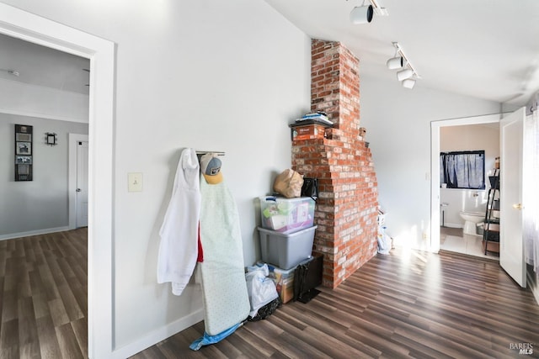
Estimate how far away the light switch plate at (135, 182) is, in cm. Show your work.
Endpoints: (134, 172), (134, 192)
True span ≈ 13.9 cm
Span in the image = 192 − 172 = 20 px
Focal length ≈ 240 px
Depth = focal length × true span ÷ span in the image = 240 × 13.9 ÷ 20 = 166.8 cm
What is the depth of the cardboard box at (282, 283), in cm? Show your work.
Endpoints: (282, 269), (282, 303)
True span ≈ 34.0 cm
Span in the image = 303 − 269 = 34 px
Depth = focal length × true span ÷ span in the image = 240 × 34.0 ÷ 34 = 240.0 cm
